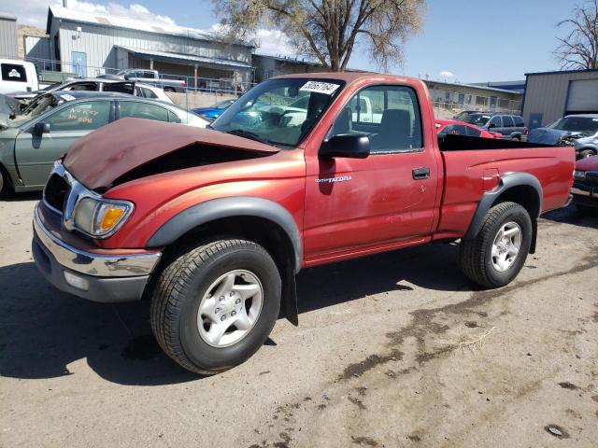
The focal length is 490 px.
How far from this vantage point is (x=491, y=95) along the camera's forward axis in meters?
57.9

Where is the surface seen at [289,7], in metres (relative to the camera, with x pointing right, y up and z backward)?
(-0.66, 14.59, -33.22)

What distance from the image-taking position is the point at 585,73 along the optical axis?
28.4 metres

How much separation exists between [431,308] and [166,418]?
2.50 metres

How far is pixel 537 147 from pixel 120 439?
180 inches

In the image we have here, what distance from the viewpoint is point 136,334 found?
3.60 m

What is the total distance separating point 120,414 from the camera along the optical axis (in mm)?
2734

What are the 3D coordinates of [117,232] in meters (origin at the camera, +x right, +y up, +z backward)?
(-0.99, -0.05, -2.70)

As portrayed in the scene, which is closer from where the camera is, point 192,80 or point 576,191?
point 576,191

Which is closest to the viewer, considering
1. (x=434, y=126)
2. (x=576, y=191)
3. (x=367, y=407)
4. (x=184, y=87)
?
(x=367, y=407)

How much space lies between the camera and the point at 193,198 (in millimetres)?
2826

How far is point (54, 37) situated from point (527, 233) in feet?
154

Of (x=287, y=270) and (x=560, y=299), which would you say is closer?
(x=287, y=270)

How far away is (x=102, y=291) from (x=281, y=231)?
3.75ft

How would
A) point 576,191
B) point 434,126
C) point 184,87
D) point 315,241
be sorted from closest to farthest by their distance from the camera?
point 315,241, point 434,126, point 576,191, point 184,87

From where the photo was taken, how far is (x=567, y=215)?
8.85m

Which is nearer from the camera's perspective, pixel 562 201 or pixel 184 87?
pixel 562 201

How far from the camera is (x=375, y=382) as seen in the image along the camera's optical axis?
3.17 m

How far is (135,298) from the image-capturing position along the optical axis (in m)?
2.80

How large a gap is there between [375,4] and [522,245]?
32.2m

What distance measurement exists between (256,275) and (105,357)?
118 cm

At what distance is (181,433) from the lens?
2613 mm

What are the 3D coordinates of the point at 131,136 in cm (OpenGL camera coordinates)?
(-111, 58, -328)
